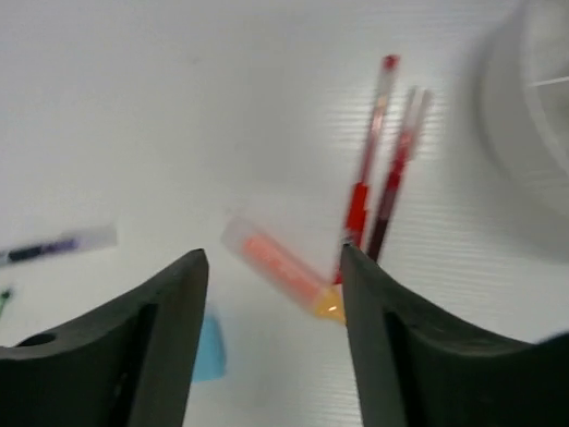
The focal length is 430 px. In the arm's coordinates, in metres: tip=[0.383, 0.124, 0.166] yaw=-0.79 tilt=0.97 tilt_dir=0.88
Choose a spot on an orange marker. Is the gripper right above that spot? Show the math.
Orange marker: pixel (312, 291)
Where the gripper would land: (313, 249)
Error right in the image ≈ -0.001 m
Error up in the image ≈ -0.026 m
Image right, in the arm's axes = (cos(yaw), sin(yaw)) = (cos(-0.79), sin(-0.79)) = (0.704, -0.710)
Image up, in the arm's axes = (-sin(yaw), cos(yaw)) = (0.710, 0.704)
Move = error right · image right + error up · image up = -0.001 · (0.704, -0.710) + (-0.026) · (0.710, 0.704) = (-0.019, -0.018) m
New position = tip + move = (0.383, 0.124) + (-0.019, -0.018) = (0.364, 0.106) m
Distance to move = √((-0.019)² + (-0.018)²) = 0.026 m
Lined up (within 0.02 m)? 0.026 ≥ 0.02, so no
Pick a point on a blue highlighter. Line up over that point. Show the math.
Blue highlighter: pixel (210, 361)
Where the gripper would land: (313, 249)
Error right in the image ≈ -0.067 m
Error up in the image ≈ -0.072 m
Image right, in the arm's axes = (cos(yaw), sin(yaw)) = (cos(-0.79), sin(-0.79)) = (0.704, -0.710)
Image up, in the arm's axes = (-sin(yaw), cos(yaw)) = (0.710, 0.704)
Move = error right · image right + error up · image up = -0.067 · (0.704, -0.710) + (-0.072) · (0.710, 0.704) = (-0.098, -0.003) m
New position = tip + move = (0.383, 0.124) + (-0.098, -0.003) = (0.285, 0.121) m
Distance to move = √((-0.098)² + (-0.003)²) = 0.098 m
Lined up already (within 0.02 m)? 0.098 ≥ 0.02, so no
